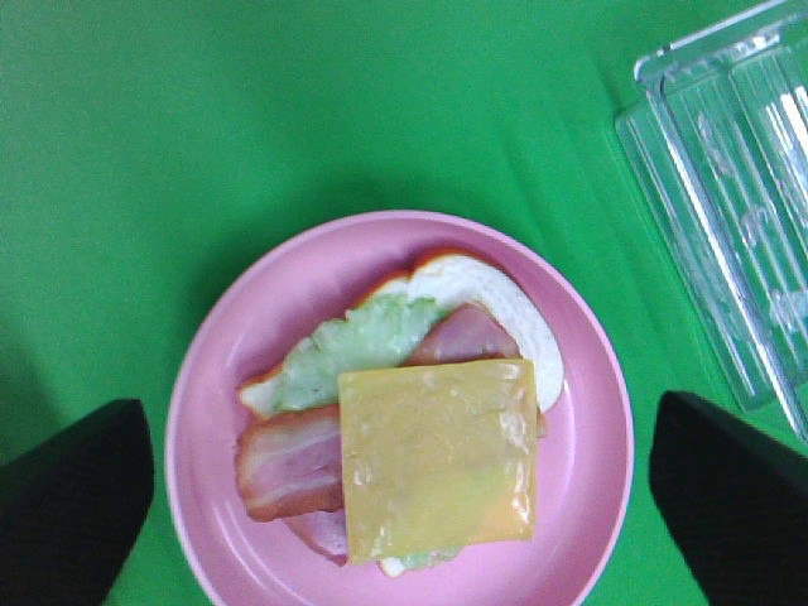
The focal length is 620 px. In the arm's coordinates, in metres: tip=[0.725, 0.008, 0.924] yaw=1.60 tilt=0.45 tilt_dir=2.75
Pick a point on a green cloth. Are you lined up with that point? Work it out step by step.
Green cloth: at (181, 135)
Where the gripper would land: (324, 362)
Offset right in the picture ≈ -0.067 m
Offset up in the picture ≈ 0.104 m
Picture right, in the arm's axes = (cos(yaw), sin(yaw)) = (cos(1.60), sin(1.60)) = (-0.029, 1.000)
Picture up, in the arm's axes = (-sin(yaw), cos(yaw)) = (-1.000, -0.029)
Move = offset right × picture right + offset up × picture up = -0.067 × (-0.029, 1.000) + 0.104 × (-1.000, -0.029) = (-0.102, -0.070) m
Goal = tip + move = (0.725, 0.008) + (-0.102, -0.070) = (0.623, -0.062) m
Length of the move = √((-0.102)² + (-0.070)²) = 0.124 m
Lined up (within 0.02 m)? 0.124 ≥ 0.02, so no
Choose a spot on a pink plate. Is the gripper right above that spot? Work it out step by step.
Pink plate: at (250, 562)
Where the gripper would land: (324, 362)
Offset right in the picture ≈ -0.030 m
Offset up in the picture ≈ -0.087 m
Picture right, in the arm's axes = (cos(yaw), sin(yaw)) = (cos(1.60), sin(1.60)) = (-0.029, 1.000)
Picture up, in the arm's axes = (-sin(yaw), cos(yaw)) = (-1.000, -0.029)
Move = offset right × picture right + offset up × picture up = -0.030 × (-0.029, 1.000) + (-0.087) × (-1.000, -0.029) = (0.088, -0.027) m
Goal = tip + move = (0.725, 0.008) + (0.088, -0.027) = (0.813, -0.019) m
Length of the move = √(0.088² + (-0.027)²) = 0.092 m
Lined up (within 0.02 m)? 0.092 ≥ 0.02, so no
